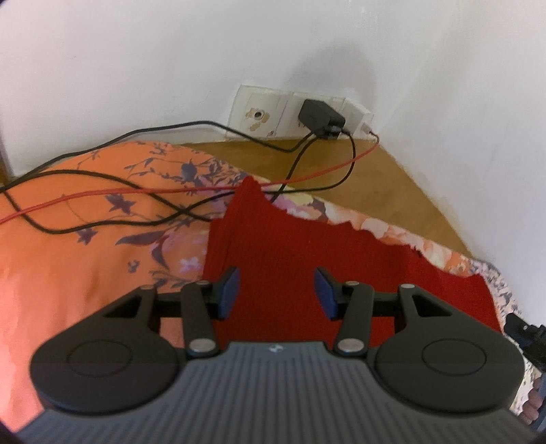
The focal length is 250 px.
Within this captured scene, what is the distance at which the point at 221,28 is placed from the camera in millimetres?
237

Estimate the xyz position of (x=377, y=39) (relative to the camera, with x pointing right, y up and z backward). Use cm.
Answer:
(17.5, 30.8, -35.2)

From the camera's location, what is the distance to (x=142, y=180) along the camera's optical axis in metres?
0.252

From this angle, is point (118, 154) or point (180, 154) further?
point (180, 154)

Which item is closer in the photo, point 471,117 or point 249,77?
point 249,77

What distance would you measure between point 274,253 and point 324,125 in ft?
0.722

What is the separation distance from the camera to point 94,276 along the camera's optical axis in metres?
0.177

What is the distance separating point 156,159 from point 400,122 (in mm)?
552

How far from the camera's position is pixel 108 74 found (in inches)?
8.01

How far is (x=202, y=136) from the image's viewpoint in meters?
0.354

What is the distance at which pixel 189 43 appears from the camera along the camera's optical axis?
23.3 centimetres

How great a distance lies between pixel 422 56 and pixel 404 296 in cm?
59.1

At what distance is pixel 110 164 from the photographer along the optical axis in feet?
0.782

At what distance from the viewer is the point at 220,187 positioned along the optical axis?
0.287 meters

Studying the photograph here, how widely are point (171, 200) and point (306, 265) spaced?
159 mm

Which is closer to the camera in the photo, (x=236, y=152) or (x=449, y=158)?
(x=236, y=152)

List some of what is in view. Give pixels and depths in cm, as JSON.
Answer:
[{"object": "floral bedsheet", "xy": [74, 239], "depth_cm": 18.6}, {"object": "red knitted garment", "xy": [307, 259], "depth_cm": 25.8}, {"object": "charger", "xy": [320, 118], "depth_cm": 37.4}]

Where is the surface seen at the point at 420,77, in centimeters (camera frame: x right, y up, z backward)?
(33.7, 32.1, -47.4)
